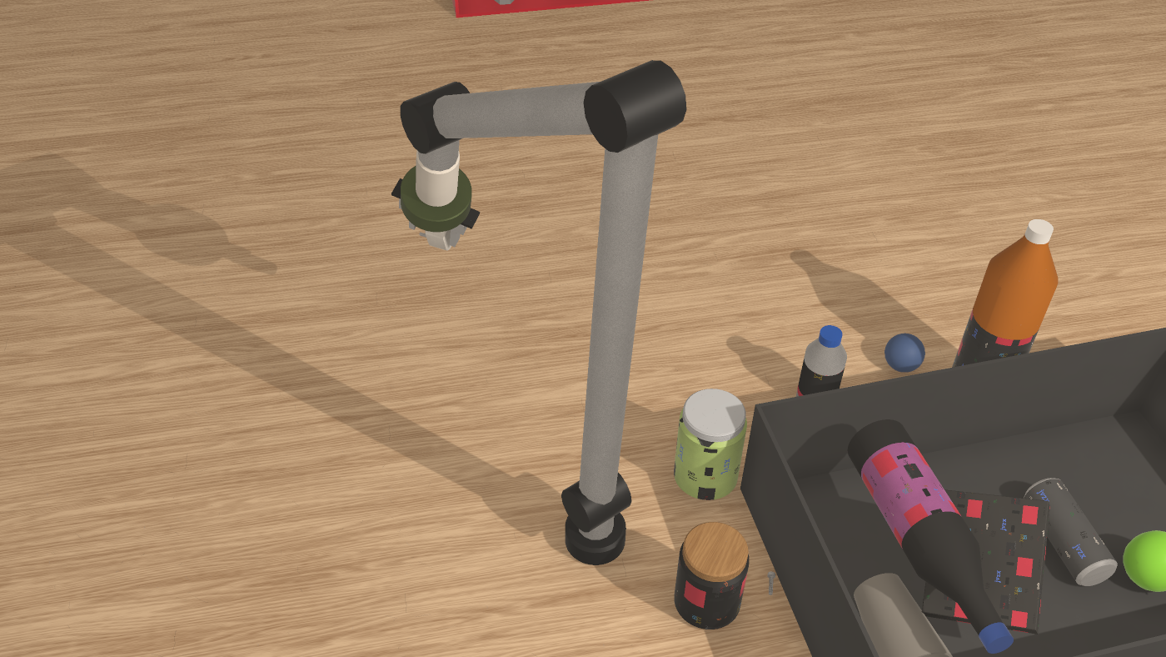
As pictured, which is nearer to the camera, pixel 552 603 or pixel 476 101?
pixel 476 101

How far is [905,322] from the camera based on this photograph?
172.6 centimetres

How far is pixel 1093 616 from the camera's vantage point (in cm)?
136.8

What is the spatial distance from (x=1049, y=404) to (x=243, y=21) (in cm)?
171.7

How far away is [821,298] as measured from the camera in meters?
1.762

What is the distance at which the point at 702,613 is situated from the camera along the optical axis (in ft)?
4.344

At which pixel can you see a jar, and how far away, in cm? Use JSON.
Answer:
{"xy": [710, 443], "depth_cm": 140.4}

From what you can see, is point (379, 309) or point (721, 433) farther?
point (379, 309)

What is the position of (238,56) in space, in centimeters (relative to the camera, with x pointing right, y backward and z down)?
(-68.1, -223.5, -53.8)

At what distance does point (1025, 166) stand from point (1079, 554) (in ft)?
2.836

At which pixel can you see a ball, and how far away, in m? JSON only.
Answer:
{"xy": [904, 353], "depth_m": 1.614}

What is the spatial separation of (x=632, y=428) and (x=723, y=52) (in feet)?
3.281

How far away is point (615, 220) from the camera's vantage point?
1011 millimetres

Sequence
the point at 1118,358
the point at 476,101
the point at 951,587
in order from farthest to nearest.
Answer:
the point at 1118,358
the point at 951,587
the point at 476,101

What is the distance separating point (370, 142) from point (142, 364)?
0.606 meters

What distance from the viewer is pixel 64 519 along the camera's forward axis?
1.457 meters

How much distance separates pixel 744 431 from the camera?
4.660 feet

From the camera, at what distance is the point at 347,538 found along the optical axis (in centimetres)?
144.0

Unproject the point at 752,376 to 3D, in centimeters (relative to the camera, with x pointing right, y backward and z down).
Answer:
(24.6, -164.4, 7.0)
